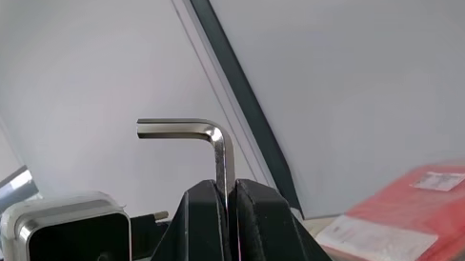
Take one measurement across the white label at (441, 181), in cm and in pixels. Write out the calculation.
Real size ≈ 5.5 cm
Edges: (418, 180), (461, 182)
Size in the image = √((461 - 418)² + (182 - 180)²) = 43 px
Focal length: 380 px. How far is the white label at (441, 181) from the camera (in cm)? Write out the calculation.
Distance from the camera = focal length × real size / size in the image = 380 × 5.5 / 43 = 48.6 cm
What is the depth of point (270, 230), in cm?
7.0
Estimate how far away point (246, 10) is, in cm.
85.4
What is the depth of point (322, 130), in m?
0.83
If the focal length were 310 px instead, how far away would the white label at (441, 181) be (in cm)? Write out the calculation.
Distance from the camera = focal length × real size / size in the image = 310 × 5.5 / 43 = 39.7 cm
